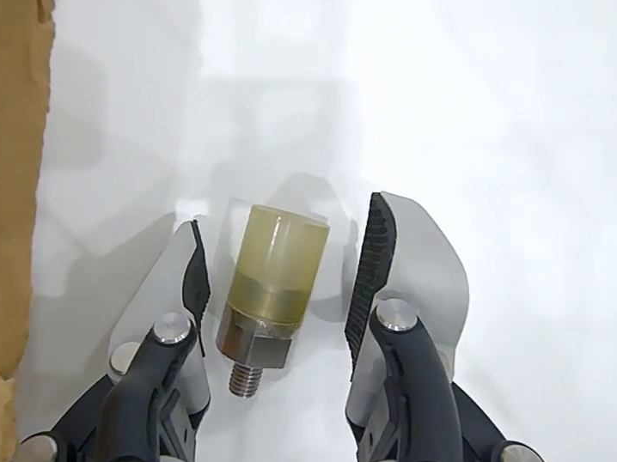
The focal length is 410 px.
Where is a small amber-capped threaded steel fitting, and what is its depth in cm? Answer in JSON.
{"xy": [281, 246], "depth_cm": 11.5}
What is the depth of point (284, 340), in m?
0.12
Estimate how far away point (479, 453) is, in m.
0.07
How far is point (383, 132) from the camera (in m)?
0.14
